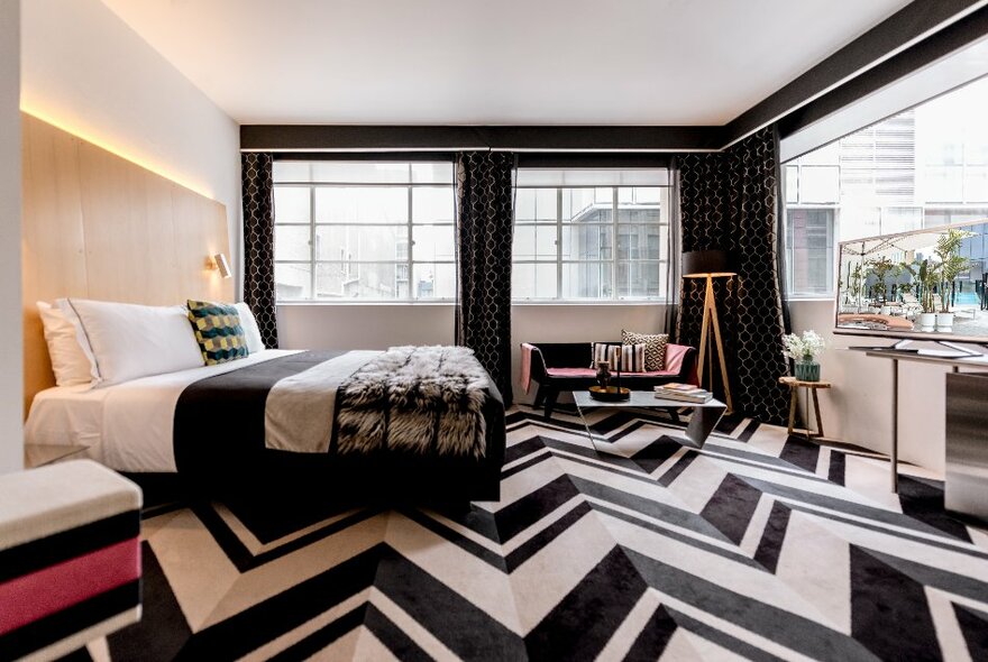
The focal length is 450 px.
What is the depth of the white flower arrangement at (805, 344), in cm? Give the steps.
Opposite edges: (783, 345), (824, 345)
True span ~ 32.8 cm
Span in pixels = 824 - 783 = 41 px
Distance from the camera = focal length * true span / span in pixels = 450 * 32.8 / 41 = 360.0 cm
